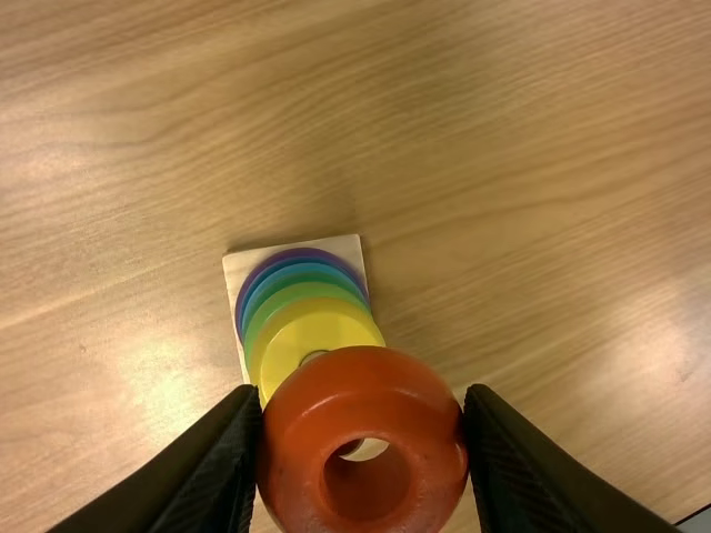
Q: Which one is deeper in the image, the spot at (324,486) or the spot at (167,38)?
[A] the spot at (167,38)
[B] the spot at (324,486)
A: [A]
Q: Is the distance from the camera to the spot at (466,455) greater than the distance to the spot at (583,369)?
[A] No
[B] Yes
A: [A]
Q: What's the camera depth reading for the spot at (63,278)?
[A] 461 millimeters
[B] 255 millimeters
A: [B]
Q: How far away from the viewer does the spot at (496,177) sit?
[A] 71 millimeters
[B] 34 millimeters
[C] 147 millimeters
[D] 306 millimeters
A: [D]
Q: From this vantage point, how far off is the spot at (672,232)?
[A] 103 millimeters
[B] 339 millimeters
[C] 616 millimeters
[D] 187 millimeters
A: [B]
